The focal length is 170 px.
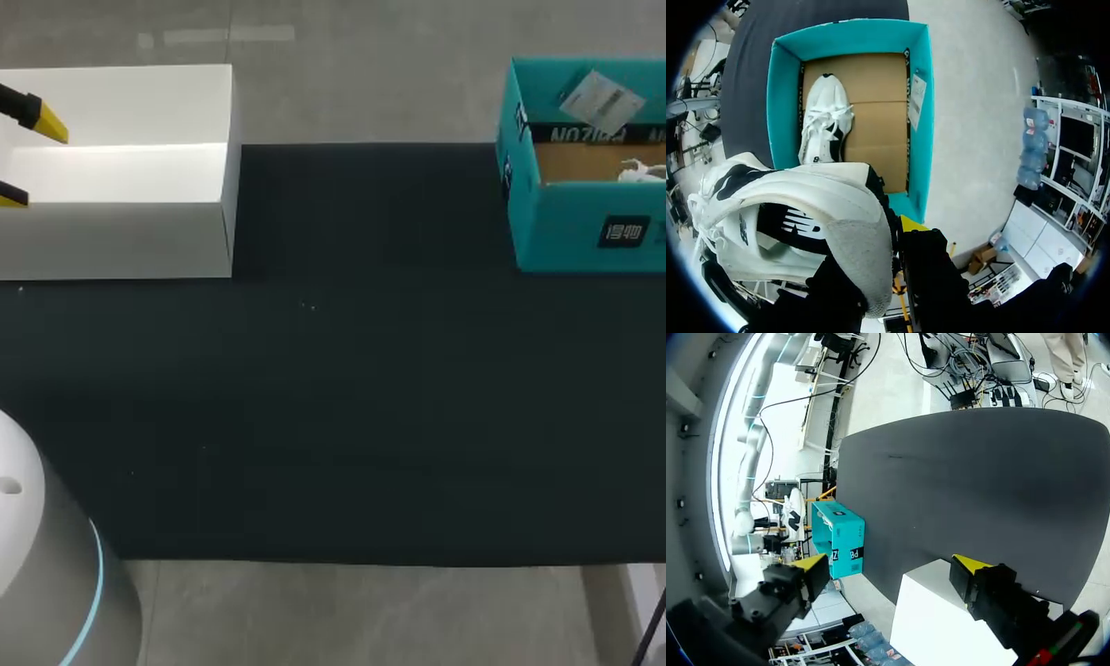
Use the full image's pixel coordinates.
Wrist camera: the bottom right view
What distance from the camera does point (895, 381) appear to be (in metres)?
1.708

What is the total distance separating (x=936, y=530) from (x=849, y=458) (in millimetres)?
627

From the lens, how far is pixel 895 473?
1.868 ft

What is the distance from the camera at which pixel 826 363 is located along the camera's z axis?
269.5 centimetres

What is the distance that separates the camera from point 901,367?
1622mm

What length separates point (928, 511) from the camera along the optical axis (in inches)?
18.14

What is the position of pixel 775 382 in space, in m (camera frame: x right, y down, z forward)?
(-2.374, -2.457, 2.259)

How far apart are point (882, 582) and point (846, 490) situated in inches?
20.29

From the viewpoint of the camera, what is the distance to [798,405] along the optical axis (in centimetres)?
267.4

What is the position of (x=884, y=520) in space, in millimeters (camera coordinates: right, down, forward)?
(-12, 76, 624)

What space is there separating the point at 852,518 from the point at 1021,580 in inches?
26.31

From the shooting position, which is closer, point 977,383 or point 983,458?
point 983,458

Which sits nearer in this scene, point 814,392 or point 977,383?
point 977,383

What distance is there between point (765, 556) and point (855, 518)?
137.96 inches

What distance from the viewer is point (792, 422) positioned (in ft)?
8.867

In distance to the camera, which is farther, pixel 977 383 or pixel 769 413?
pixel 769 413

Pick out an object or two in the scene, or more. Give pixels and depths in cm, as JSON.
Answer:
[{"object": "white box", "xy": [947, 630], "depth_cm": 23.8}]

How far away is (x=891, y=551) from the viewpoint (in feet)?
1.956
